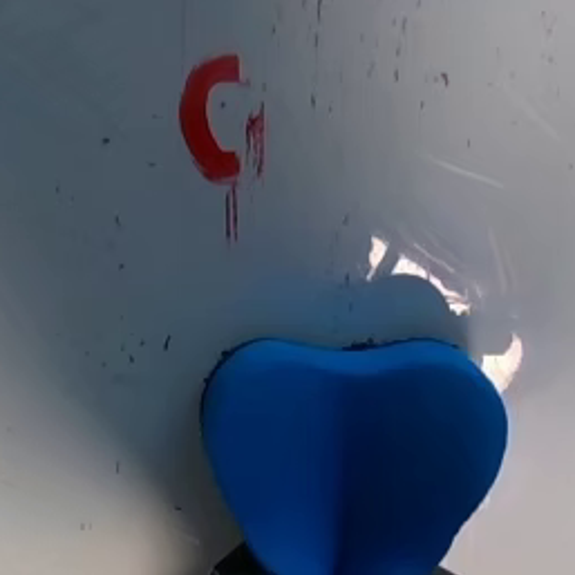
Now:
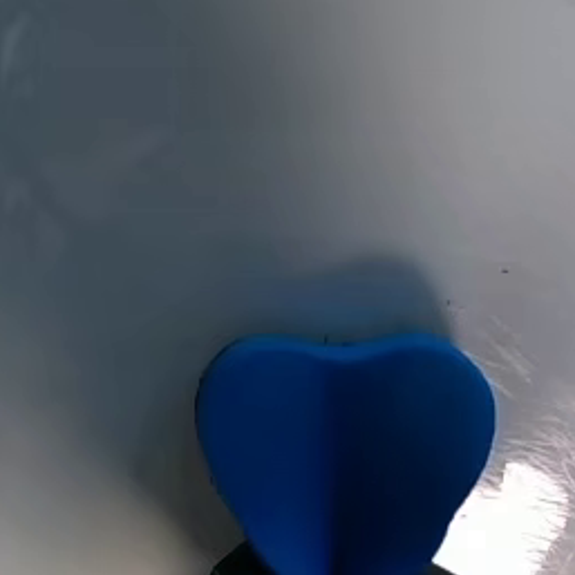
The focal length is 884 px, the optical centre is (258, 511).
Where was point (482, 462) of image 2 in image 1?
moved
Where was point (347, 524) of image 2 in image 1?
moved
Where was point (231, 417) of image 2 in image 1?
moved
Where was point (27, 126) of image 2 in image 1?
out of view
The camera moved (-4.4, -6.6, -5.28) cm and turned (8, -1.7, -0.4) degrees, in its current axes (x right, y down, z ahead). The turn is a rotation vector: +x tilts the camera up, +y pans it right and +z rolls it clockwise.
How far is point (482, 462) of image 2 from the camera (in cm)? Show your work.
Same point in image 1: it moved, so can't triangulate
Depth ≈ 10.5 cm
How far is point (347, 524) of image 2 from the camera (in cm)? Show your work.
Same point in image 1: it moved, so can't triangulate
Depth ≈ 10.7 cm
